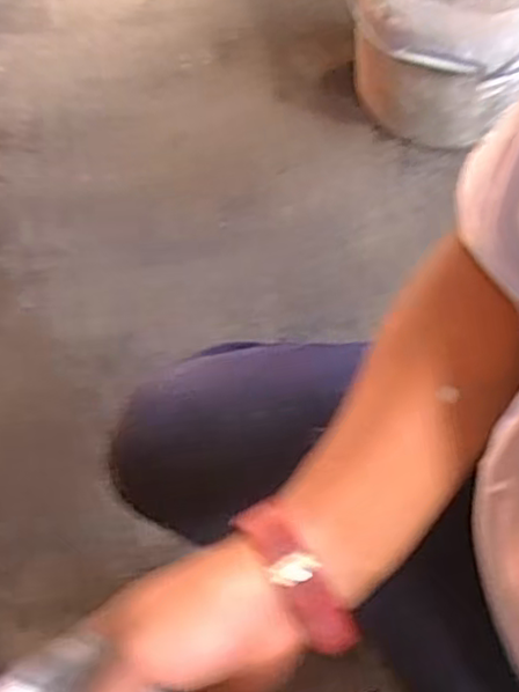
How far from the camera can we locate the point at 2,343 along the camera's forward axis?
103.0cm

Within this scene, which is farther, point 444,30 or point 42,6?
point 42,6

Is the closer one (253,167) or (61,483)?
(61,483)

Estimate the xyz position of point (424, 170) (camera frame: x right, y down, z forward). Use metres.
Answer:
(0.239, -0.252, 1.104)

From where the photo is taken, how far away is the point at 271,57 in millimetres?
1188

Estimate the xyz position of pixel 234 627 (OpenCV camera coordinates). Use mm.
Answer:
(-11, 135, 373)

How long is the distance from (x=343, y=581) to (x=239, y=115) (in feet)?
2.96

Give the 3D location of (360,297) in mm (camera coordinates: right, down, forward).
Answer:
(135, -63, 1018)

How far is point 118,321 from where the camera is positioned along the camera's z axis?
1041 mm

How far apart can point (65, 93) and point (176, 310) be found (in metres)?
0.39

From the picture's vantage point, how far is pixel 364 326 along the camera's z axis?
0.99 meters

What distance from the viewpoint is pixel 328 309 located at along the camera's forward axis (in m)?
1.01

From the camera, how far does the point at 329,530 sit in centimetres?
39.2

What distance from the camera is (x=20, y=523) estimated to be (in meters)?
0.93

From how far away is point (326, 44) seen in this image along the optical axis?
1.21 metres

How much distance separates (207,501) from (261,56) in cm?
81.1

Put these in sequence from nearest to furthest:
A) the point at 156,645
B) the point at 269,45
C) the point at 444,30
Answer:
the point at 156,645, the point at 444,30, the point at 269,45

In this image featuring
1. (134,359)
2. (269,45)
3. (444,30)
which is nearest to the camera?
(444,30)

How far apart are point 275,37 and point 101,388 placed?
60.4 cm

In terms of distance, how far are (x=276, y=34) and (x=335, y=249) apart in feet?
1.26

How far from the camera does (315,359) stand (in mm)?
634

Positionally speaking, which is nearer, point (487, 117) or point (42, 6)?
point (487, 117)

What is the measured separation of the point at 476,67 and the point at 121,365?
0.58 meters
